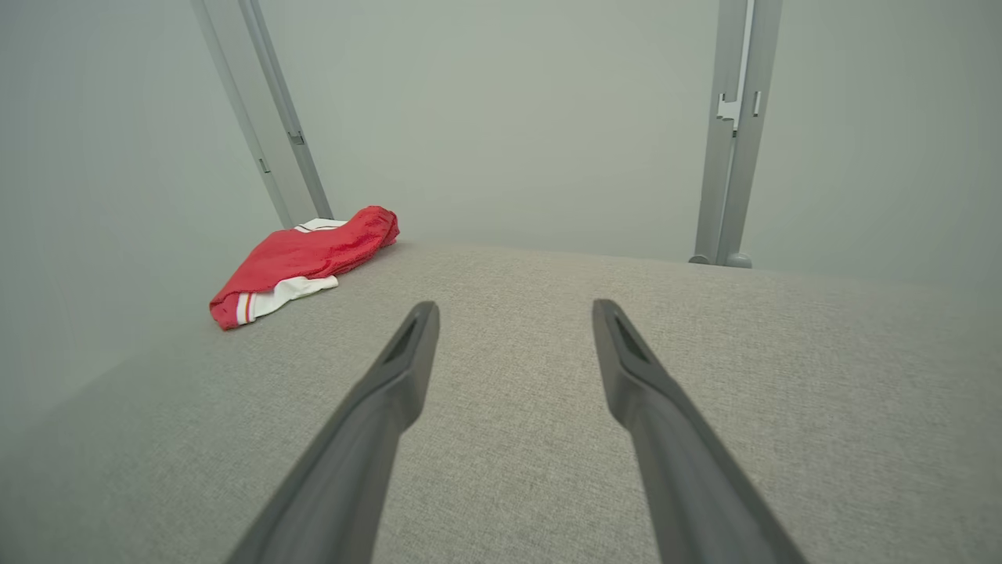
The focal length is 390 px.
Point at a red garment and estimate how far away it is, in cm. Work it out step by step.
Position in the image: (318, 253)
Opposite edges: (211, 301), (391, 211)
Size in the image = √((391 − 211)² + (301 − 211)²) = 201 px
True size ≈ 23.4 cm
Depth = focal length × true size / size in the image = 390 × 23.4 / 201 = 45.4 cm
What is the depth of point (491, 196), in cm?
76.8
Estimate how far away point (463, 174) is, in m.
0.77
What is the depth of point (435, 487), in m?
0.21
